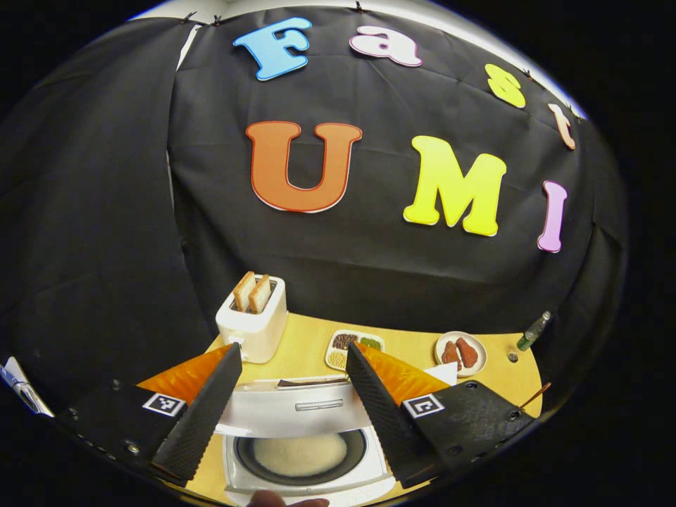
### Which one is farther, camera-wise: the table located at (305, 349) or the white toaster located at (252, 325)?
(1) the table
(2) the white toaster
1

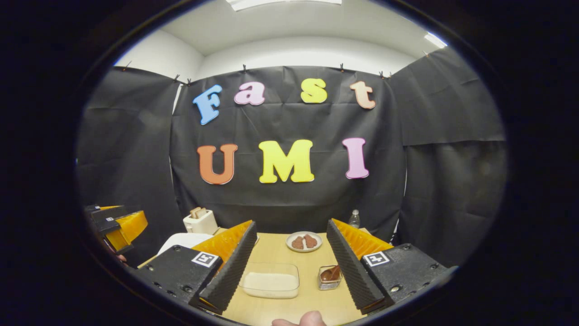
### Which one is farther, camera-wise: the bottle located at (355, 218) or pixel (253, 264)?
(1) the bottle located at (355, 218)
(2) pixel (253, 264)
1

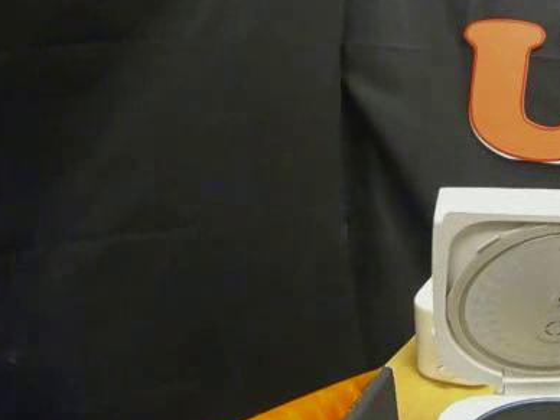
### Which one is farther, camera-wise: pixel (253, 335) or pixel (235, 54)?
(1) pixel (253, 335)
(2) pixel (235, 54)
1

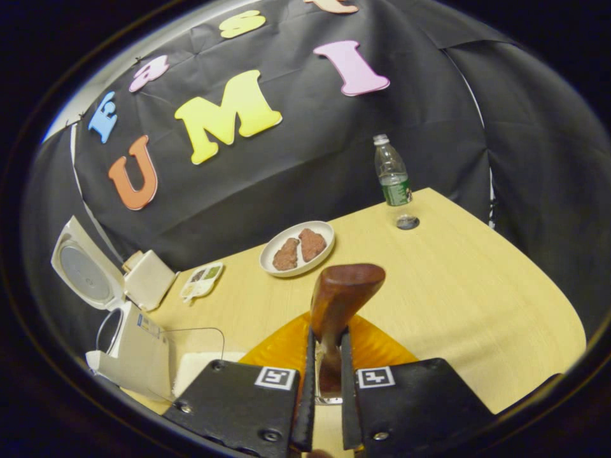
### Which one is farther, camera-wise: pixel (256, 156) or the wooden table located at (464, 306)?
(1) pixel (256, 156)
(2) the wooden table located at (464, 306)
1

